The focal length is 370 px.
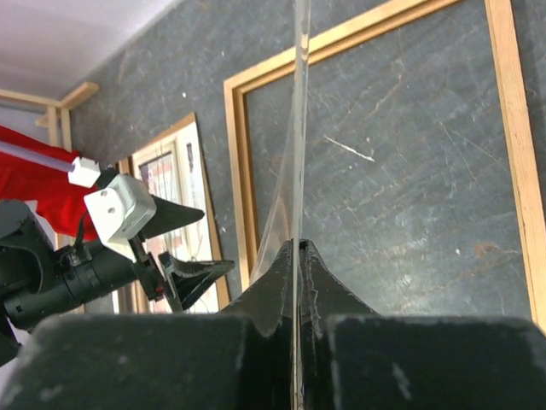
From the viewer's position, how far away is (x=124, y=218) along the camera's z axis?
0.320 metres

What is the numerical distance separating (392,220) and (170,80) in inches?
17.09

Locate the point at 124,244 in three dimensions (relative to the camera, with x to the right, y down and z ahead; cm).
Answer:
(-13.4, 3.6, 34.9)

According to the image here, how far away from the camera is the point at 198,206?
55.6 centimetres

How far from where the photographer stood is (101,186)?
0.329 metres

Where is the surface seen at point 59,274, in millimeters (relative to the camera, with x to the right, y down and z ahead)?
(-195, 64, 353)

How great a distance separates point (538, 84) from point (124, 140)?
64.6 cm

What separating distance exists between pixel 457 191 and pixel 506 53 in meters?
0.119

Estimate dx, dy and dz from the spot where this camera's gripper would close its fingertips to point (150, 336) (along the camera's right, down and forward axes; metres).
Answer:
(-0.022, -0.005, -0.115)

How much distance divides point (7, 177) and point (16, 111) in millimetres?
385

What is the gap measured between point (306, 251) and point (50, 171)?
27.51 inches

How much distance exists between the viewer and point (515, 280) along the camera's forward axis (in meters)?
0.291

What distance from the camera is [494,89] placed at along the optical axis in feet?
0.993

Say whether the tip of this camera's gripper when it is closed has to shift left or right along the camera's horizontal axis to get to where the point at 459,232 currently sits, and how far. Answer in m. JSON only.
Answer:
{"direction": "right", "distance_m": 0.159}

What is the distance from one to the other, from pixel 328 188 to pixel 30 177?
0.525 meters

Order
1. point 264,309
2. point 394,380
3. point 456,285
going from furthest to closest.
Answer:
point 456,285
point 264,309
point 394,380

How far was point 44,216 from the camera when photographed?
775mm

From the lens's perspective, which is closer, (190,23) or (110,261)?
(110,261)

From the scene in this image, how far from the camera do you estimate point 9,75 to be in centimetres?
79.5

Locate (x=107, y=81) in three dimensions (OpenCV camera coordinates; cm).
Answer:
(-32.0, -24.1, 74.6)

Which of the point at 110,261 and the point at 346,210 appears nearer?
the point at 110,261

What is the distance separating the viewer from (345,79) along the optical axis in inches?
15.70

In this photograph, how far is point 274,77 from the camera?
1.512ft

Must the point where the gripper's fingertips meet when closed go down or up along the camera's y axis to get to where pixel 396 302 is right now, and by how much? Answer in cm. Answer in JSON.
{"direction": "down", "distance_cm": 8.1}

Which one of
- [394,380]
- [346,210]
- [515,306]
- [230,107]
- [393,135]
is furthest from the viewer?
[230,107]

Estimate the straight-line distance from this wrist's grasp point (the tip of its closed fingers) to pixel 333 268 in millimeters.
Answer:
271
